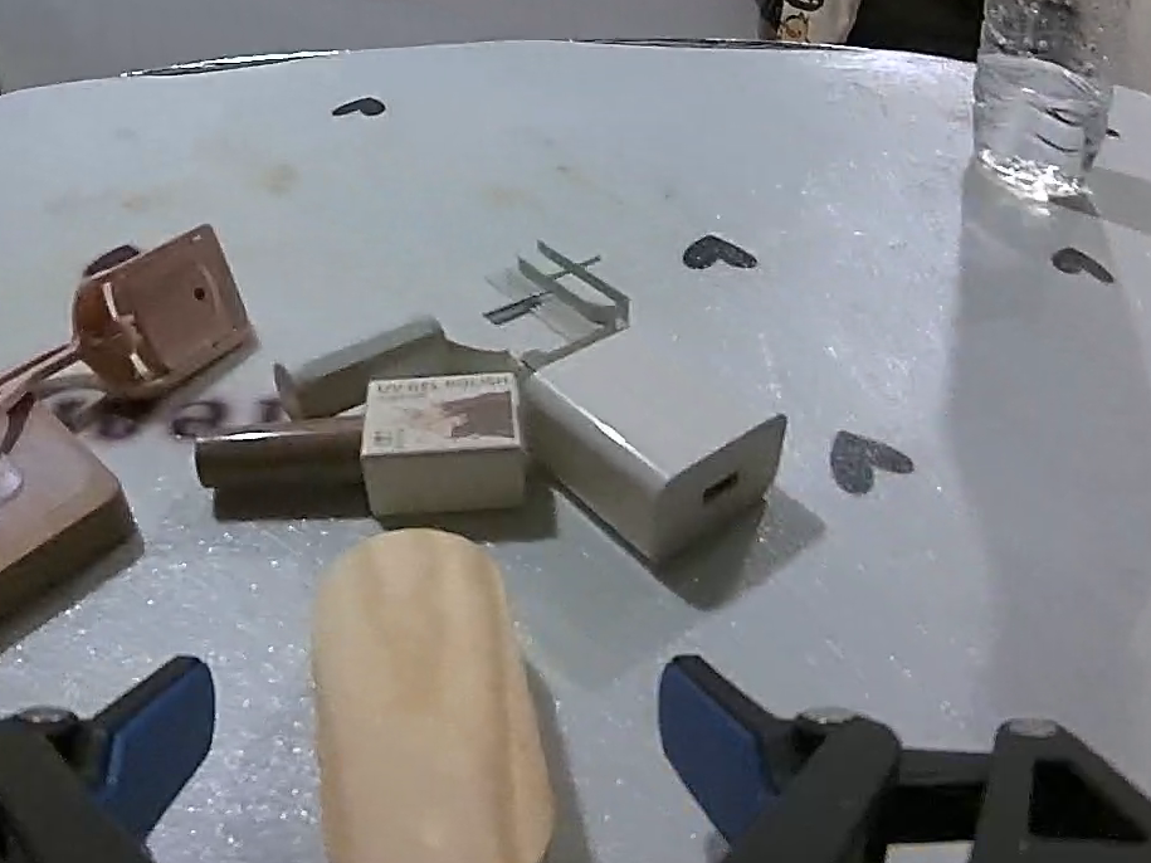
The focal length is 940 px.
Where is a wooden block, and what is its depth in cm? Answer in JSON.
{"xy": [434, 778], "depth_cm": 15.2}
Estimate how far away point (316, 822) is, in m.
0.172
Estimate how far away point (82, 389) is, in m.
0.289
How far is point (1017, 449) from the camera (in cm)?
23.4
